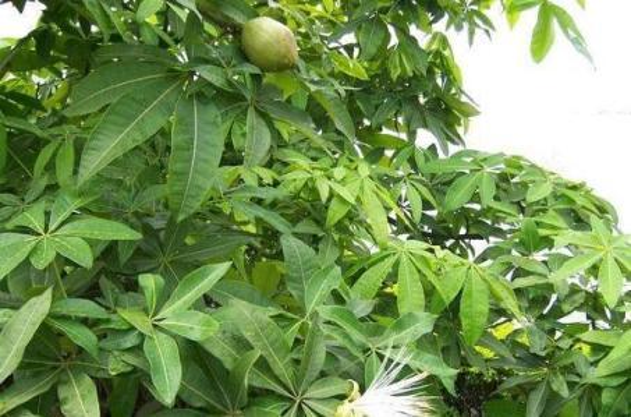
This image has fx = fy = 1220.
<question>I'm curious how wide the unripe seed pod is. Use meters.</question>
<answer>0.08 m</answer>
